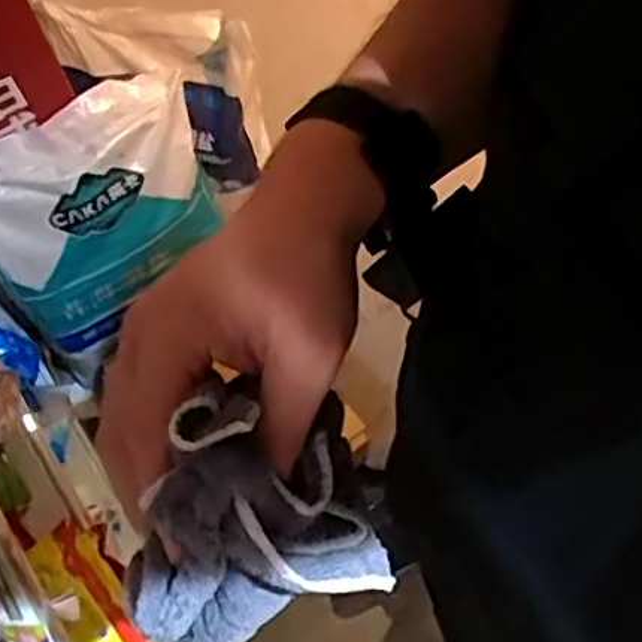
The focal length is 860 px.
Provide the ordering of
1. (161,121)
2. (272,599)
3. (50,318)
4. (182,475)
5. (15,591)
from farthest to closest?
(50,318) > (161,121) > (15,591) > (272,599) > (182,475)

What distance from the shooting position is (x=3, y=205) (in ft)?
4.162

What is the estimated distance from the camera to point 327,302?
36.9cm

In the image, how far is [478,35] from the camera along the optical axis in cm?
39.6

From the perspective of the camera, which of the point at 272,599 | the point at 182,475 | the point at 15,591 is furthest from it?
the point at 15,591

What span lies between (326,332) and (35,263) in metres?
1.087

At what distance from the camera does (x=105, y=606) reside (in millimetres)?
926

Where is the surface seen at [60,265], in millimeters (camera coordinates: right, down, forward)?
(-417, -90, 1379)

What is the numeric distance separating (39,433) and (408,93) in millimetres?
1285

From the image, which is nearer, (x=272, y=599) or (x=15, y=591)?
(x=272, y=599)

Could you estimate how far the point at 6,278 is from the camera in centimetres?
134.6

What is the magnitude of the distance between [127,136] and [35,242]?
0.708 feet

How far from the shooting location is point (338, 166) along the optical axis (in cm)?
39.6

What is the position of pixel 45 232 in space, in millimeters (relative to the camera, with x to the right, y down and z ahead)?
(-421, -136, 1313)

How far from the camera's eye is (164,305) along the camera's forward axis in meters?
0.356

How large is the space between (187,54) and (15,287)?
18.87 inches

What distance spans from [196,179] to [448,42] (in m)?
1.098

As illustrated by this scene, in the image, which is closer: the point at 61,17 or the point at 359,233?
the point at 359,233

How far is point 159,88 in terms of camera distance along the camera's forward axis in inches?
52.57

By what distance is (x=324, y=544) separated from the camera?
1.247 ft

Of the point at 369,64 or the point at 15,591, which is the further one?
the point at 15,591

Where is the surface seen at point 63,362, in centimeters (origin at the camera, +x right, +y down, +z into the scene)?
(-51.0, 8.1, 170.8)

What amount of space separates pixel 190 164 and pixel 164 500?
115.1 centimetres
